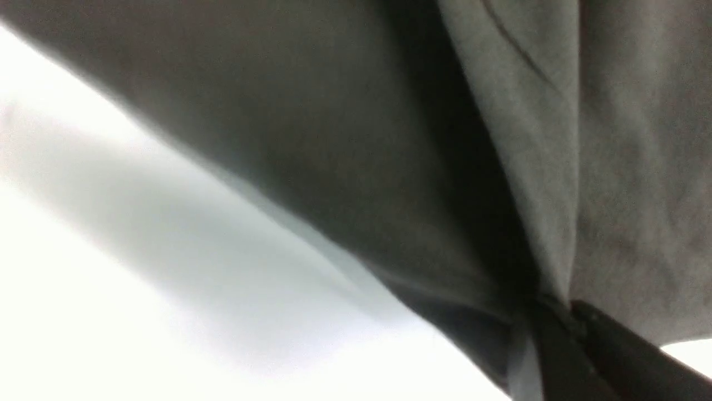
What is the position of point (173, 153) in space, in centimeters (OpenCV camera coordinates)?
(-5.9, -1.7, 15.4)

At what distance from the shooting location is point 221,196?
158 millimetres

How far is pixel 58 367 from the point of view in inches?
6.28

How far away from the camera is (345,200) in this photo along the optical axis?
0.502 feet

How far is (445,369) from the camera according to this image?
173mm

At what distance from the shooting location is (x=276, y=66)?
0.485ft

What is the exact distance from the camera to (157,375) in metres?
0.163

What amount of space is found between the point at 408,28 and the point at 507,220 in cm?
6.3

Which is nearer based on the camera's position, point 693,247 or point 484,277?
point 484,277

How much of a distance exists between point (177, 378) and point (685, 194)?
6.96 inches

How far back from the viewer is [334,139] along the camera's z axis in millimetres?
151

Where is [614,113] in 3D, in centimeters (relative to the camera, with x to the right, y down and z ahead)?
(7.8, -3.0, 16.0)

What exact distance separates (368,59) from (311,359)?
0.320ft

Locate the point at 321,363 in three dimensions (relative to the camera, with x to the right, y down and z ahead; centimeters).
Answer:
(-1.5, 5.1, 16.8)

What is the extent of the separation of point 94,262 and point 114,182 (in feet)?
0.084

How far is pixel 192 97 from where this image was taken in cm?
15.0

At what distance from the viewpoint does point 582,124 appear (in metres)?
0.160

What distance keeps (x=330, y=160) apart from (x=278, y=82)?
2.7 centimetres

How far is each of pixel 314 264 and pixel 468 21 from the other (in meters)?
0.087
